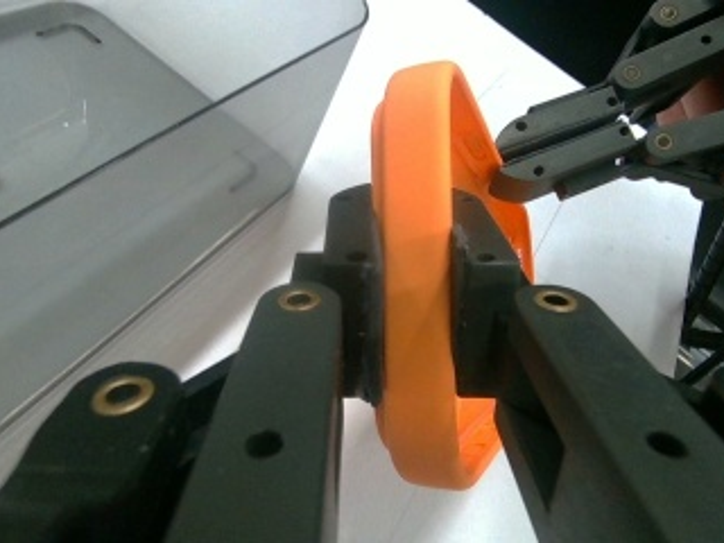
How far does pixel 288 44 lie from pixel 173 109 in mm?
74

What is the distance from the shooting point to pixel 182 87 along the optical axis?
0.259m

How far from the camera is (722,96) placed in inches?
6.47

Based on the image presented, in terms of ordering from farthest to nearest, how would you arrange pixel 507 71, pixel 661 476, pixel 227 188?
pixel 507 71
pixel 227 188
pixel 661 476

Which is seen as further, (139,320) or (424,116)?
(139,320)

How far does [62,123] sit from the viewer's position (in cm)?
22.2

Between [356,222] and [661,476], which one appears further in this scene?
[356,222]

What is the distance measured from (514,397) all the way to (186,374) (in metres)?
0.142

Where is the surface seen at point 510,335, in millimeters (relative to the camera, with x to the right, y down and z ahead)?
(24, 10, 78)

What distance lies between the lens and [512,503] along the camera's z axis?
0.207 metres

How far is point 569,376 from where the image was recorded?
6.1 centimetres

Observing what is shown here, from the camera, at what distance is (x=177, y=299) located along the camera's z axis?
0.201 metres

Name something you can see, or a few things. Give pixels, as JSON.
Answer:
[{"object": "clear box", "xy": [57, 170]}]

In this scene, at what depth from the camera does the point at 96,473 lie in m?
0.049

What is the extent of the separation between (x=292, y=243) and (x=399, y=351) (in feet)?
0.508

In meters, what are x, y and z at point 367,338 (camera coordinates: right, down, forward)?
(0.001, 0.012, 0.089)

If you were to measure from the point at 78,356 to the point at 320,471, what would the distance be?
15.7cm

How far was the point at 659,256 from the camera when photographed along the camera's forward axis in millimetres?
346
